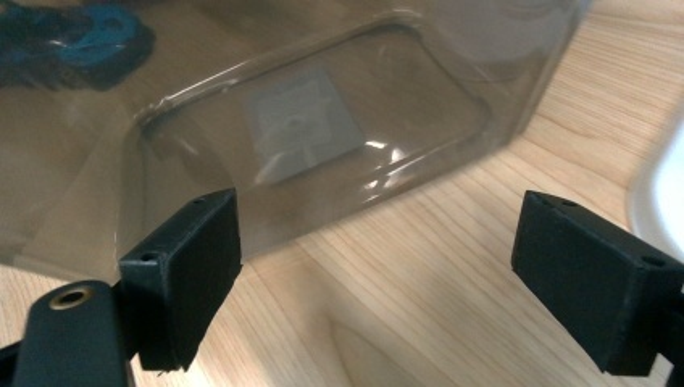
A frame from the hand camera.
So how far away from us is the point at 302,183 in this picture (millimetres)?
160 millimetres
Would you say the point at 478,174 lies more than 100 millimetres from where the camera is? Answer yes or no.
Yes
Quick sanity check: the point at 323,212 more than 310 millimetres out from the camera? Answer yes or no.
No
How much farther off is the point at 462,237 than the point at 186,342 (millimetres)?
67 millimetres
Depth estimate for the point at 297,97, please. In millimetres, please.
193 millimetres
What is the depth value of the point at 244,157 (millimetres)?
176 millimetres
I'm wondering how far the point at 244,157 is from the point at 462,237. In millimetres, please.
110 millimetres
